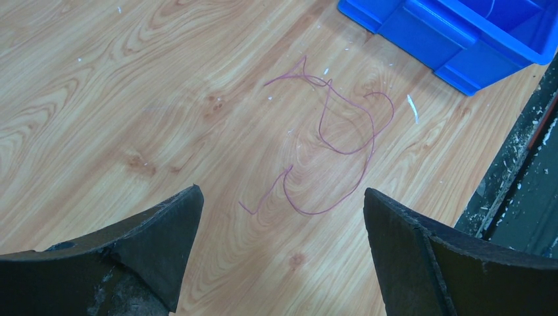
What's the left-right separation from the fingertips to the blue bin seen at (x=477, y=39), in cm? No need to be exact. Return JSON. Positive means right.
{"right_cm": 18}
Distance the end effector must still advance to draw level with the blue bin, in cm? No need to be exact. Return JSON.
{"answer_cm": 17}
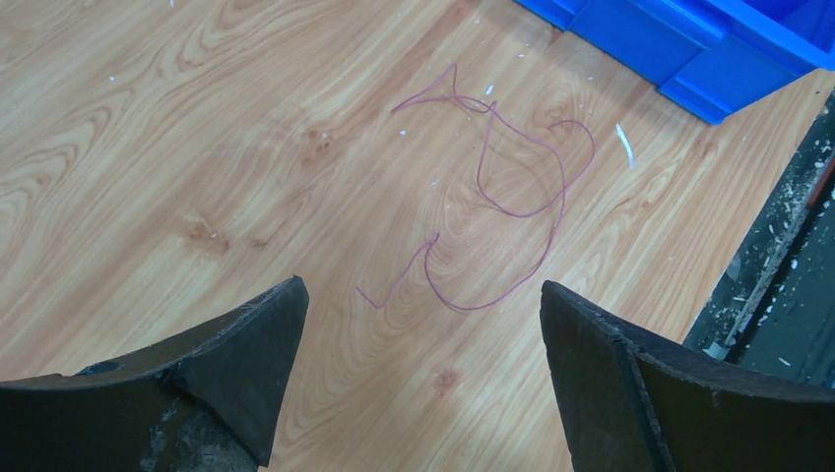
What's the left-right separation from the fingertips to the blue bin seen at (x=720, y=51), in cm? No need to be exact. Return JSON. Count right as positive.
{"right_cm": 19}
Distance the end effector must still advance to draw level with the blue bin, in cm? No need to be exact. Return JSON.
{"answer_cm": 18}
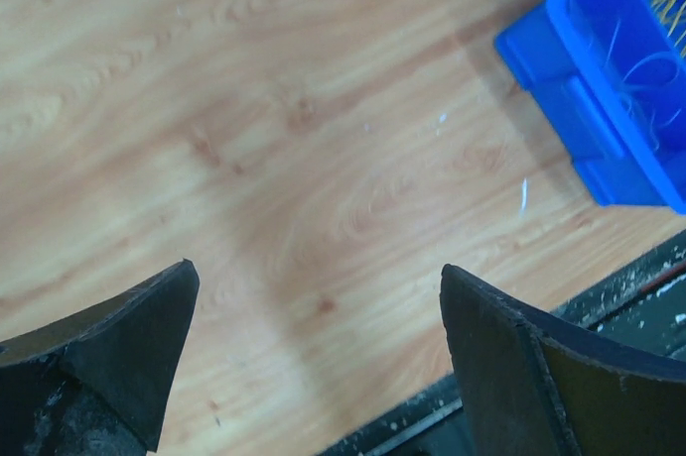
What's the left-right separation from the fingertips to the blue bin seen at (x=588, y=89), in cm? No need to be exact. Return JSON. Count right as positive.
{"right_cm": 20}
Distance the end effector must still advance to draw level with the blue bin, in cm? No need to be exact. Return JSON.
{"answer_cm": 20}
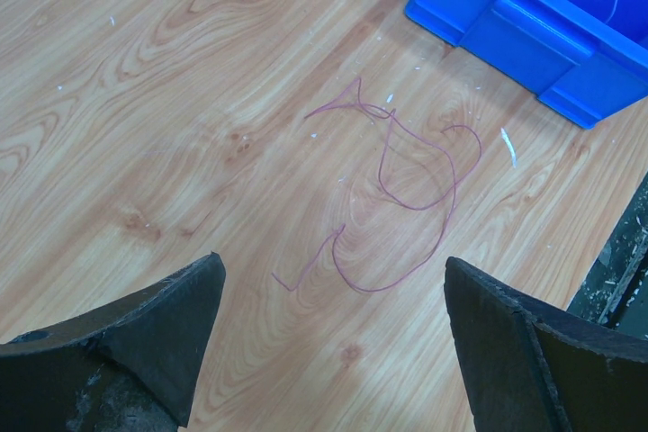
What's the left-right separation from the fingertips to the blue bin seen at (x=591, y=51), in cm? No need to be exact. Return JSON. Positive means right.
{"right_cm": 18}
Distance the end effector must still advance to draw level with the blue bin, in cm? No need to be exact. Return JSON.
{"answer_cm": 17}
